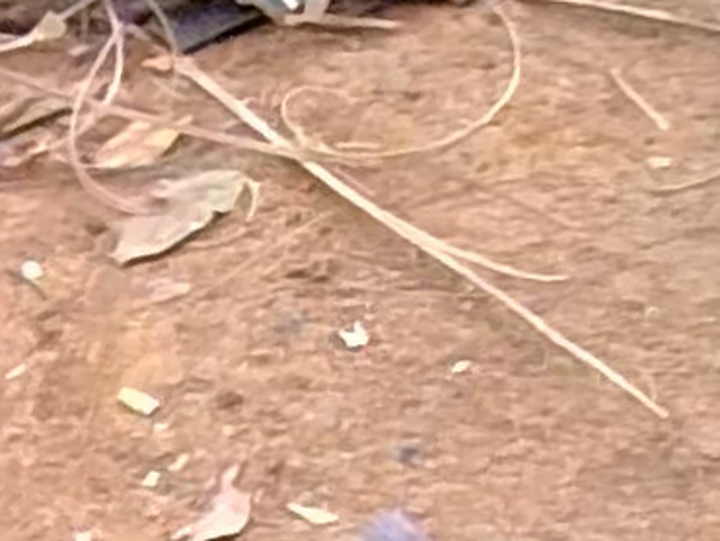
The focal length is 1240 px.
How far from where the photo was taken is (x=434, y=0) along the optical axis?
1.16 meters

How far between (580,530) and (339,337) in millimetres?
215

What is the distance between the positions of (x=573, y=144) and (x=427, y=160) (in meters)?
0.12

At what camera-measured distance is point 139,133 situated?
3.317ft

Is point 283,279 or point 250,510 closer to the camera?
point 250,510

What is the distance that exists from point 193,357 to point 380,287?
0.442 ft

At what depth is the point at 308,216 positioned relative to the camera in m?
0.92

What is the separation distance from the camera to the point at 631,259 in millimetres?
842

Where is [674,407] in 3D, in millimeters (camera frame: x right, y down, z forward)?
(188, 82, 736)

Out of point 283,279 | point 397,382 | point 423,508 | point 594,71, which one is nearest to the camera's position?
point 423,508

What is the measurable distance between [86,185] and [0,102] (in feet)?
0.56

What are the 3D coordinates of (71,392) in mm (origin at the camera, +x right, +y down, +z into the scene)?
(-181, 75, 805)

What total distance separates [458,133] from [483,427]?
1.022ft

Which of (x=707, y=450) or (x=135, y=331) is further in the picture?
(x=135, y=331)

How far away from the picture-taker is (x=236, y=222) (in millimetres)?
923

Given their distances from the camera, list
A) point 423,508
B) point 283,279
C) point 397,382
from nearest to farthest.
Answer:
point 423,508
point 397,382
point 283,279

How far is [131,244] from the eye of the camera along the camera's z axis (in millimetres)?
916

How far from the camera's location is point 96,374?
2.676 ft

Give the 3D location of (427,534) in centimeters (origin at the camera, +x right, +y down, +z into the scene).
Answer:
(3.7, 14.2, 68.2)

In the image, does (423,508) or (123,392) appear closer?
(423,508)

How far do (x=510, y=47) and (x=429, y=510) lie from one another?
1.650 feet

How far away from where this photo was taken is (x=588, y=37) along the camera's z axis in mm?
1074

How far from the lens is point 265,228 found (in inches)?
36.18
